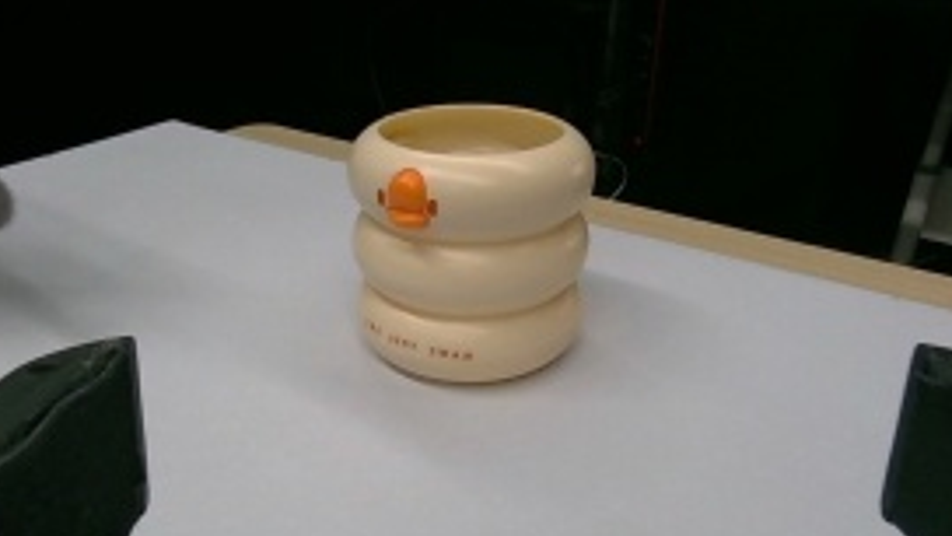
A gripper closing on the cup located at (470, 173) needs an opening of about 9.5 cm.
